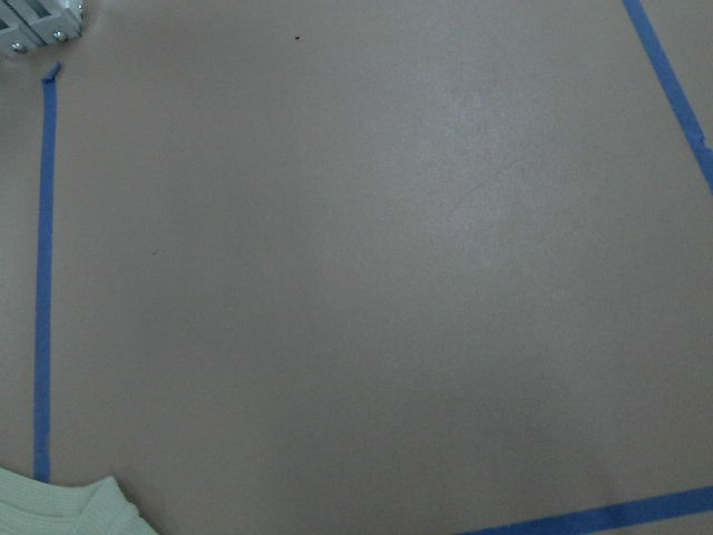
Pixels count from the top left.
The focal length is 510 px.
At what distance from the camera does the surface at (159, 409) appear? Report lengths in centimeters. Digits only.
28.5

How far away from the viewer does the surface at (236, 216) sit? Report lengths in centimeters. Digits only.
31.9

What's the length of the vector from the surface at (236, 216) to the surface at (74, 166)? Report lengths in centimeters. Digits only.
12.8

